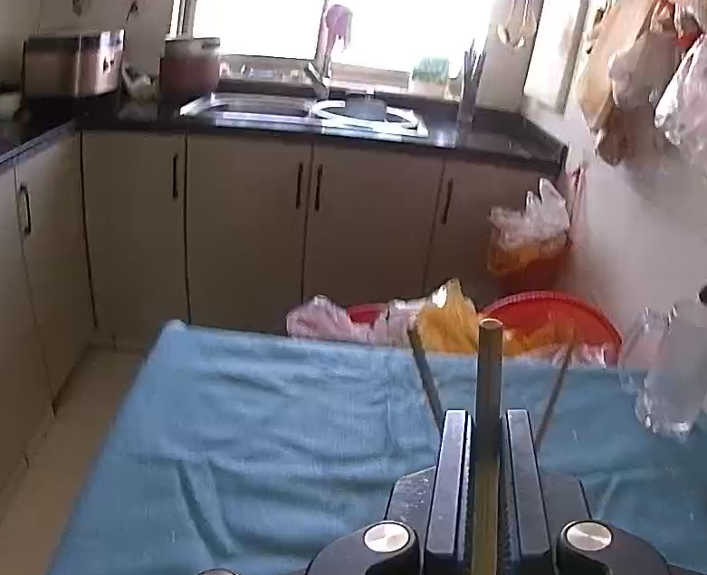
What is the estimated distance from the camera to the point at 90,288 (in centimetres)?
172.6

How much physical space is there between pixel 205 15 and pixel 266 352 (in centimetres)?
176.5

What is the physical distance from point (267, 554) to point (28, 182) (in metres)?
1.222

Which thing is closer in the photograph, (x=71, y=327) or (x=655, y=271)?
(x=655, y=271)

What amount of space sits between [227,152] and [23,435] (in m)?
0.967

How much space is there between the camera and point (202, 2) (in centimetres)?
191.6

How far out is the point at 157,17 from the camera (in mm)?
1828

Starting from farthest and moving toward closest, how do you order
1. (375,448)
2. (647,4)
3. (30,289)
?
1. (30,289)
2. (647,4)
3. (375,448)

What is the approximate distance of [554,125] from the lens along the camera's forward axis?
156.8cm

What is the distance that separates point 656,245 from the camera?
962 millimetres

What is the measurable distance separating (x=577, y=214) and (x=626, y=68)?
0.504m

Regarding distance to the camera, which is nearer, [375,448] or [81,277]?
[375,448]

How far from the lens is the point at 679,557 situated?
41.2 centimetres

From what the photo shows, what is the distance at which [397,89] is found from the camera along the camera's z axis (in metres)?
1.999

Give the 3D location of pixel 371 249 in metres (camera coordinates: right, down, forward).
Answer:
(0.052, -0.111, 1.639)

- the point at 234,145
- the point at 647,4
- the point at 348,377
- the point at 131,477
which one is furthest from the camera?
the point at 234,145

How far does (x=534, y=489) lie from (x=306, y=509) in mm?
412

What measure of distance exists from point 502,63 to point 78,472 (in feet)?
6.154

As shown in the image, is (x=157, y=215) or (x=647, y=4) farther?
(x=157, y=215)

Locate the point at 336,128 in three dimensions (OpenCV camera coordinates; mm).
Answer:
(-60, -445, 1534)

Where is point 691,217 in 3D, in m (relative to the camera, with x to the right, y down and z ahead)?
(0.588, -0.126, 0.845)

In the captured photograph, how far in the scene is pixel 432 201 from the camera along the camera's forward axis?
156.4 cm

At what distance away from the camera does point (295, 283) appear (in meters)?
1.698
